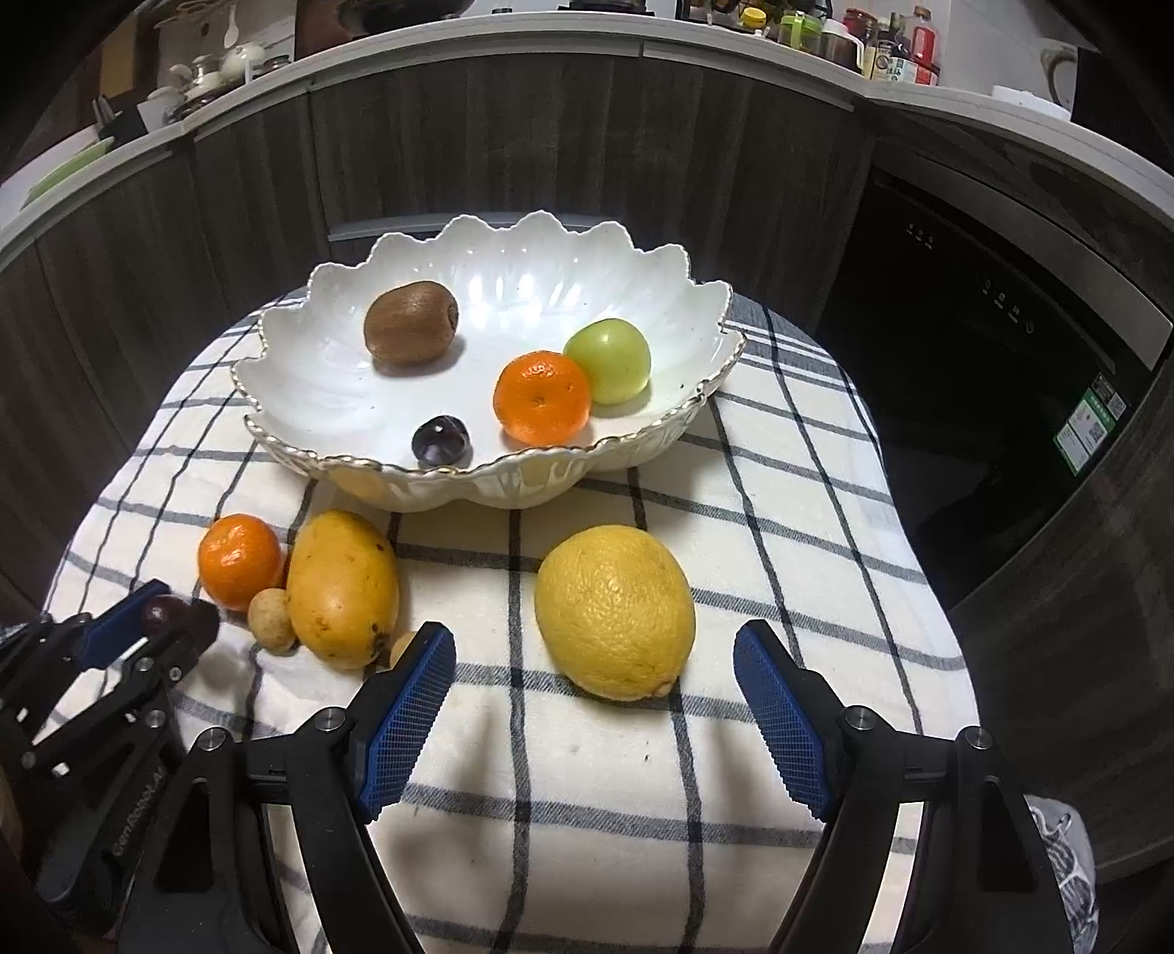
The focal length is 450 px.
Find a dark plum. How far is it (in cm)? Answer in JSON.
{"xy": [441, 441], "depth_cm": 20.2}
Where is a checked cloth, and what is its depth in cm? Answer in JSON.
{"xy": [771, 529], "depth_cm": 21.7}
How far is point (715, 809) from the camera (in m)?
0.134
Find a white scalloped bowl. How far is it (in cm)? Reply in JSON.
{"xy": [309, 382], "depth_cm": 22.9}
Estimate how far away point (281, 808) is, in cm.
11.3
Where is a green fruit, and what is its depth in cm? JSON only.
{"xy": [610, 360], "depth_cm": 22.3}
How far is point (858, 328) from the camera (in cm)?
60.5
